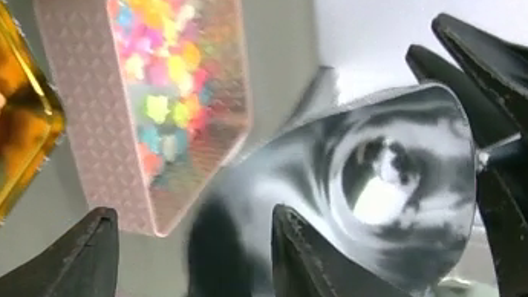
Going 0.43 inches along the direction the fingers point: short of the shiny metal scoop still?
Yes.
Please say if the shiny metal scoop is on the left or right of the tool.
Right.
